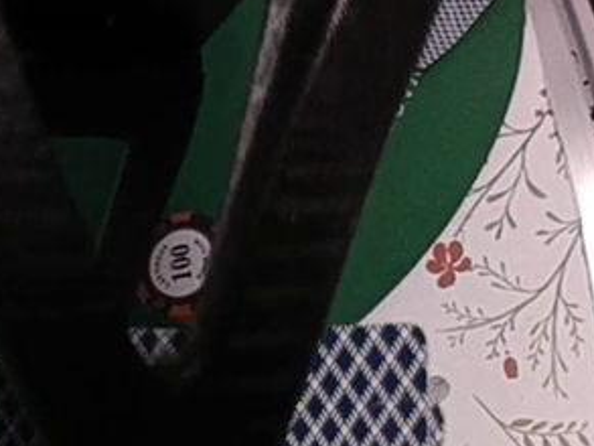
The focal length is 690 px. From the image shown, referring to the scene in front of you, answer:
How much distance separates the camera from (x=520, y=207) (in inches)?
10.76

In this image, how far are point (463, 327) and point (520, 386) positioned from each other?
32 millimetres

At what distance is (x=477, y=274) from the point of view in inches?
10.58

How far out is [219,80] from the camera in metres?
0.333

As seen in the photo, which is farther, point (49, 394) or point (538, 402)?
point (538, 402)

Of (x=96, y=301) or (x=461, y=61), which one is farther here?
(x=461, y=61)

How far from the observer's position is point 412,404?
8.2 centimetres

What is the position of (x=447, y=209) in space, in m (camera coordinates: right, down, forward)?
(0.062, -0.006, 0.282)

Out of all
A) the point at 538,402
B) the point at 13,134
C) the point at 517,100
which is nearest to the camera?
the point at 13,134

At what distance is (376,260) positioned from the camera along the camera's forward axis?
0.924ft

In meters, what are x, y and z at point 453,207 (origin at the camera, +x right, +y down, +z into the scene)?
(0.064, -0.006, 0.281)

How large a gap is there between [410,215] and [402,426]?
0.208m

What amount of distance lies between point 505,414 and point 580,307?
50mm

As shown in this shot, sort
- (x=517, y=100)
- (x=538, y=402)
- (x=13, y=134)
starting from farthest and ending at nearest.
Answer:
(x=517, y=100)
(x=538, y=402)
(x=13, y=134)

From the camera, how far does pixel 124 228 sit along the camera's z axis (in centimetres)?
14.1

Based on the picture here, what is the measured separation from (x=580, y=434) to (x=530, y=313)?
5.1cm

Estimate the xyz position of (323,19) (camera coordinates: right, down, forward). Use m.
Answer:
(0.002, -0.016, 0.053)

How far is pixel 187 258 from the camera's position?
249 millimetres

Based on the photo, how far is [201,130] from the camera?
0.326 meters

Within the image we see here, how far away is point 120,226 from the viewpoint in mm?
141

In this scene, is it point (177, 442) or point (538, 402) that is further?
point (538, 402)

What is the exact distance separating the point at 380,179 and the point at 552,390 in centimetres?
11.2
